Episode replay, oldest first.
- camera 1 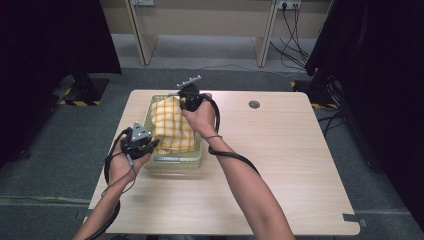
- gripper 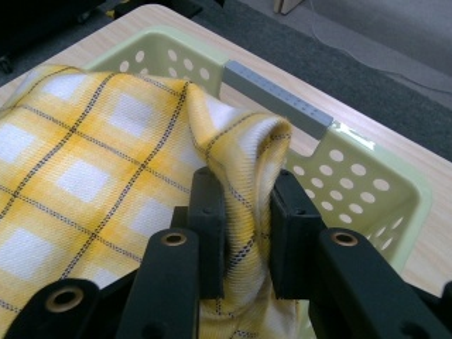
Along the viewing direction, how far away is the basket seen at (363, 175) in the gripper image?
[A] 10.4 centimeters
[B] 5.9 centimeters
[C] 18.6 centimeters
[C]
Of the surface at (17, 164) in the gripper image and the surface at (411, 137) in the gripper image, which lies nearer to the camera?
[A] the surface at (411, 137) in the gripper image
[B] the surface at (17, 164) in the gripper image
[B]
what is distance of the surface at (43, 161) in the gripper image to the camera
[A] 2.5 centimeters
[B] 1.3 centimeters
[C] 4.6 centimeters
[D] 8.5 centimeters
[D]
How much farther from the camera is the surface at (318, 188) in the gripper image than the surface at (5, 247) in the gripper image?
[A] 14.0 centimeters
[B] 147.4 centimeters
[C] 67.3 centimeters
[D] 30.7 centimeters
[A]
